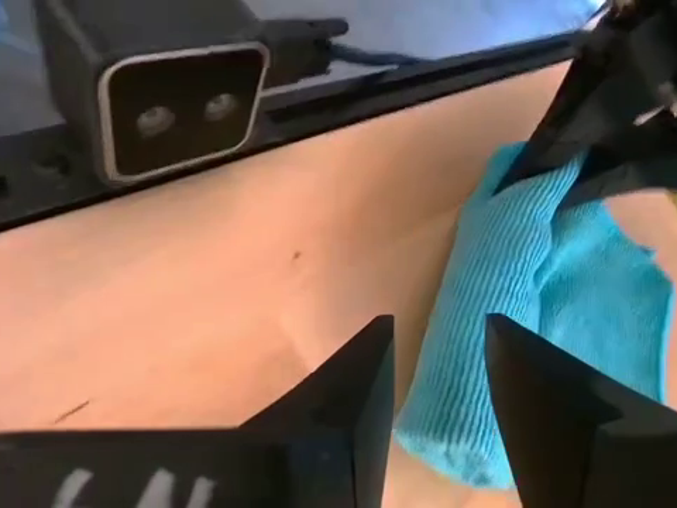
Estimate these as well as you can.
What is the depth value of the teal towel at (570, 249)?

200 millimeters

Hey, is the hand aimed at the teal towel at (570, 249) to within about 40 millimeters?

No

